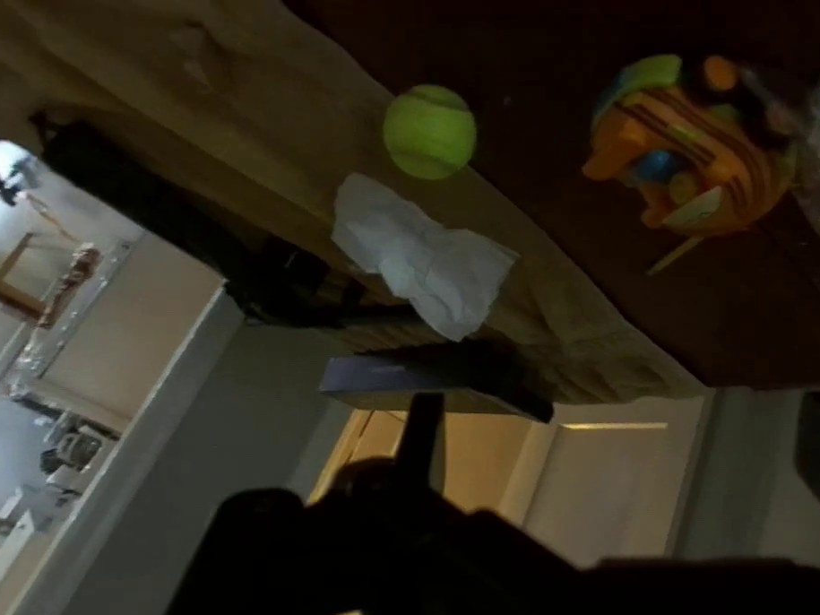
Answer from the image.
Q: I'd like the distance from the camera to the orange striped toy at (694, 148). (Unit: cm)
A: 35.4 cm
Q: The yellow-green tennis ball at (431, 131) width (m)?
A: 0.063 m
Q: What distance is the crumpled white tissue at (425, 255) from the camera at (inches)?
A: 23.4 in
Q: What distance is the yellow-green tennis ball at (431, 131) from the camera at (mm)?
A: 426 mm
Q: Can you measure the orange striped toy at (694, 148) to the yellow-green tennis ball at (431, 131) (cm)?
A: 16.9 cm
